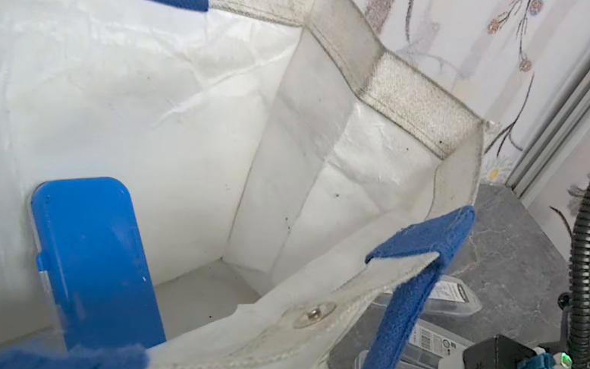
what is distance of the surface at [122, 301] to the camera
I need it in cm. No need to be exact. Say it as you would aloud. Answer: twenty-nine centimetres
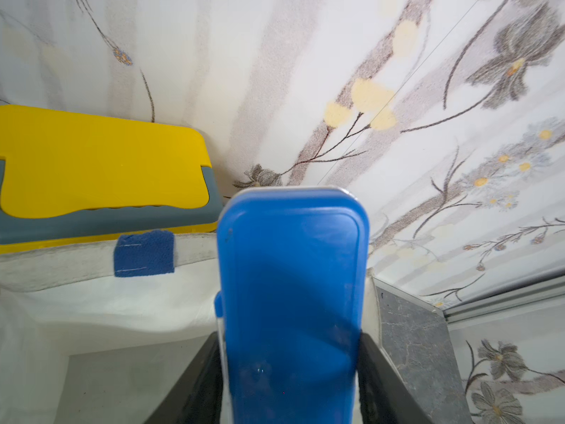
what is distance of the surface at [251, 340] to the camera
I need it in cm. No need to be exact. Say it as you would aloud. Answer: eight centimetres
